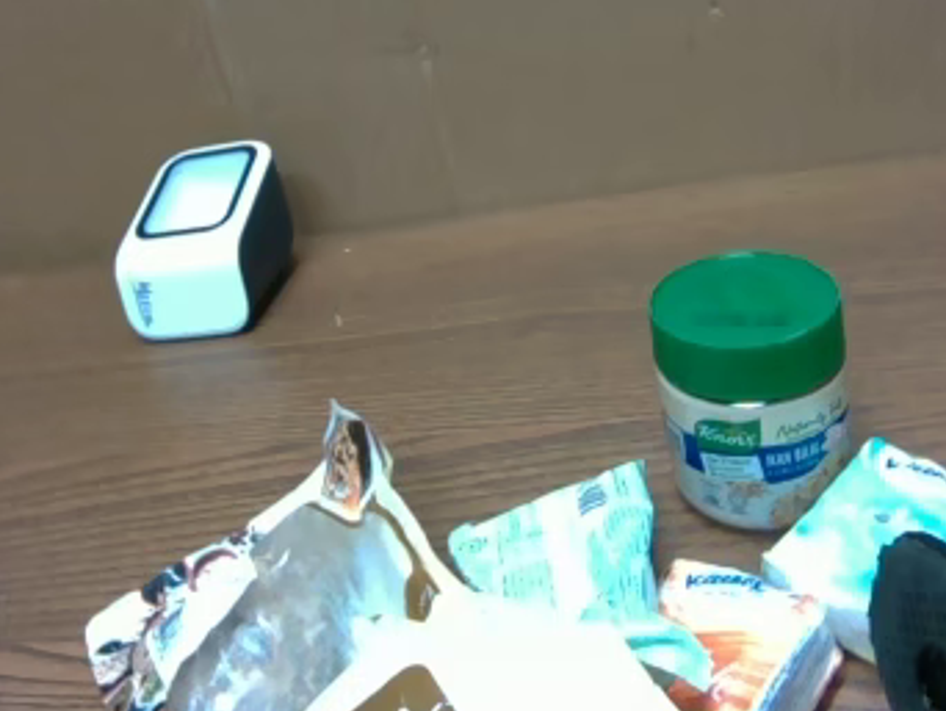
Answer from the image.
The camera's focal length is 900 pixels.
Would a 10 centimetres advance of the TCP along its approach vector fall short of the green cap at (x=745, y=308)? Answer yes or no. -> Yes
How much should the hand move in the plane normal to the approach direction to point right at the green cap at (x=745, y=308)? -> Right: 10.4 centimetres; down: 8.0 centimetres
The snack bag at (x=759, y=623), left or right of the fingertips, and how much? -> Right: 9.3 centimetres
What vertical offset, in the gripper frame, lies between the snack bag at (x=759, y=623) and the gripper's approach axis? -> Down: 14.2 centimetres
